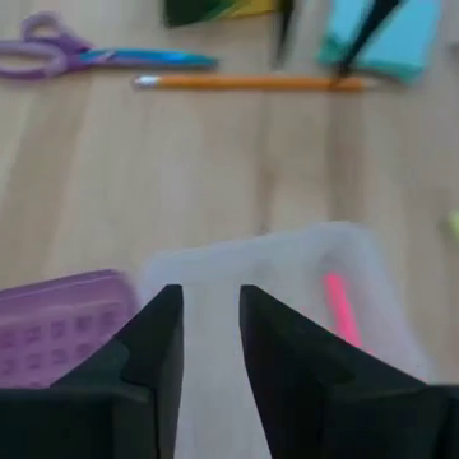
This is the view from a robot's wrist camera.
> Which direction of camera yaw, right or left, would bring the pink pencil at (332, 279) closer to the middle of the image?
Options: right | left
right
> Would choosing the pink pencil at (332, 279) be an error if the request was for whichever of the pink pencil at (332, 279) and the orange pencil at (174, 82) is further left in the image?
Options: no | yes
yes
